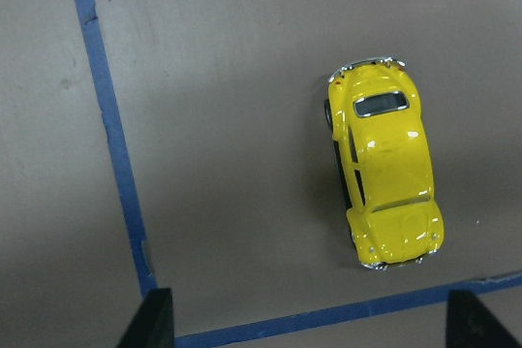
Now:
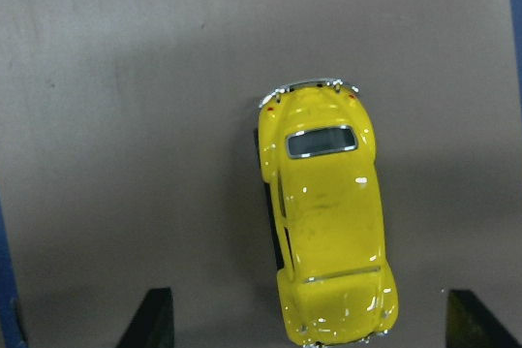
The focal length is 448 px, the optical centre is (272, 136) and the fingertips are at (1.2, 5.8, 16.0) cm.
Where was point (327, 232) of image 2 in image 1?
[390, 170]
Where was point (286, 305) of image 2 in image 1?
[357, 235]
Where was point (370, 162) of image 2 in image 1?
[418, 117]
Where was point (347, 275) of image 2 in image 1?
[405, 205]
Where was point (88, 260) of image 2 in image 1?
[200, 208]
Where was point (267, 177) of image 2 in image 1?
[339, 135]
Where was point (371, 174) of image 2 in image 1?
[419, 126]
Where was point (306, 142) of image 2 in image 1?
[368, 105]
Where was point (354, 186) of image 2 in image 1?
[407, 137]
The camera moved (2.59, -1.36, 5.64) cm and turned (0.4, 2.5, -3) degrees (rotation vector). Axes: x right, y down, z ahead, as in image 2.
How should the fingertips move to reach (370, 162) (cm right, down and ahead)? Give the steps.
Match in image 1: (418, 117)
Lens distortion: small
With the camera's turn undone = (418, 117) rotated by (-0.4, -2.5, 3) degrees = (397, 127)
Parallax in y = 127 - 162 = -35 px
Pixels from centre = 127 - 136 = -9 px
Depth = (focal length · move down - pixels from centre · move ahead) / parallax = (448 · (-1.36) - (-9) · 5.64) / (-35) = (-609.28 - (-50.76)) / (-35) = -558.52 / (-35) = 16.0 cm
Right of the camera = (x - centre x) · depth / focal length = (370 - 272) · 16.0 / 448 = 3.5 cm
Down from the camera = (y - centre y) · depth / focal length = (162 - 136) · 16.0 / 448 = 0.9 cm
Offset = (right, down, depth) - fingertips = (3.5, 0.9, 16.0) - (1.2, 5.8, 16.0) = (2.3, -4.9, 0.0) cm
If I closed now, would that point be between the fingertips? no
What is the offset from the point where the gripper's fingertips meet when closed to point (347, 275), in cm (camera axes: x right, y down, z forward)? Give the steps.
Match in image 1: (405, 205)
Lens distortion: small
With the camera's turn undone = (405, 205) rotated by (-0.4, -2.5, 3) degrees = (380, 214)
Parallax in y = 214 - 275 = -61 px
Pixels from centre = 214 - 136 = 78 px
Depth = (focal length · move down - pixels from centre · move ahead) / parallax = (448 · (-1.36) - 78 · 5.64) / (-61) = (-609.28 - 439.92) / (-61) = -1049.2 / (-61) = 17.2 cm
Right of the camera = (x - centre x) · depth / focal length = (347 - 272) · 17.2 / 448 = 2.9 cm
Down from the camera = (y - centre y) · depth / focal length = (275 - 136) · 17.2 / 448 = 5.3 cm
Offset = (right, down, depth) - fingertips = (2.9, 5.3, 17.2) - (1.2, 5.8, 16.0) = (1.7, -0.5, 1.2) cm
If I closed now, would that point be between the fingertips? maybe
